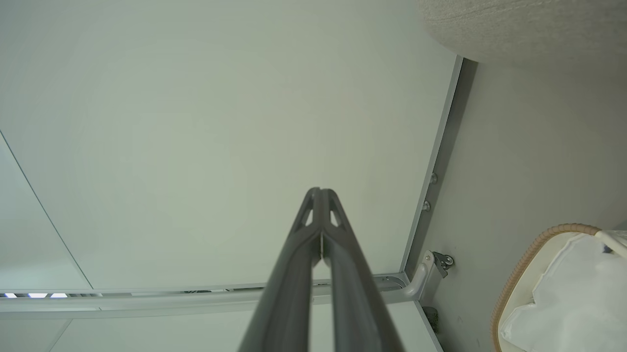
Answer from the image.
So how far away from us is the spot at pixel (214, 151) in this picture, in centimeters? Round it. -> 64 centimeters
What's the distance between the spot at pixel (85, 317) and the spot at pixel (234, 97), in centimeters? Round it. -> 83 centimeters
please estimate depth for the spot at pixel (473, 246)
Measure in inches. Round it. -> 25 inches
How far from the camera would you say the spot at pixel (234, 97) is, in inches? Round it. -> 23 inches
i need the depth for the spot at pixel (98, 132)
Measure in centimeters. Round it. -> 58 centimeters
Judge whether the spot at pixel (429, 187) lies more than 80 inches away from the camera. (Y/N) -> N
